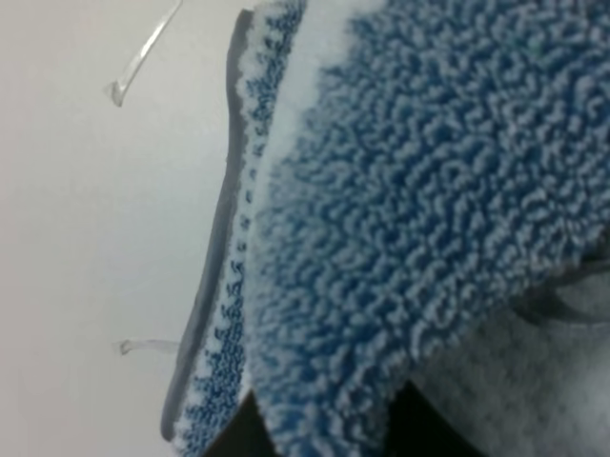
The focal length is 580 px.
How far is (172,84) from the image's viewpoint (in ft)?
0.755

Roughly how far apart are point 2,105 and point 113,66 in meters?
0.053

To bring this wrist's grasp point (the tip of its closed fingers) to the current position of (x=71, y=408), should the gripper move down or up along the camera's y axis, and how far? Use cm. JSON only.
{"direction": "down", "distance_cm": 4.4}

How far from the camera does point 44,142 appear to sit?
0.800 feet

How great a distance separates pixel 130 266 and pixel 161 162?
0.145ft

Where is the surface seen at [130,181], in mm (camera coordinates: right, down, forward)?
(-71, -20, 236)

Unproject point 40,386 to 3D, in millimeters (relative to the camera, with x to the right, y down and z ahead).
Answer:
(-111, 66, 245)

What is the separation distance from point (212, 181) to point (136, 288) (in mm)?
54

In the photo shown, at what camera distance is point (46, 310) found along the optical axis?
0.245 m

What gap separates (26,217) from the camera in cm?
24.6

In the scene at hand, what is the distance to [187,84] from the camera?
0.229 metres

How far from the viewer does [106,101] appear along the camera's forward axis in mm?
238

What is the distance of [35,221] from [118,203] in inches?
1.51

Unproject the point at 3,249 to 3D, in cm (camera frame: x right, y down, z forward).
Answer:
(-12.8, 0.9, 24.8)

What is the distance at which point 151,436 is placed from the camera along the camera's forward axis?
23.3 cm

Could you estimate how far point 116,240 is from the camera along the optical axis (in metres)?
0.238

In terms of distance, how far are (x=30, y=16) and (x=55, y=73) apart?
1.08 inches

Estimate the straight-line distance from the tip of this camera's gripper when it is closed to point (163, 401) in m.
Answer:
0.132

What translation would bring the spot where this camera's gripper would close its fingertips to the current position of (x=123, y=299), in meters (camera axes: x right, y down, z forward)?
(-0.077, -0.001, 0.117)

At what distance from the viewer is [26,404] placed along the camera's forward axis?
24.7 cm
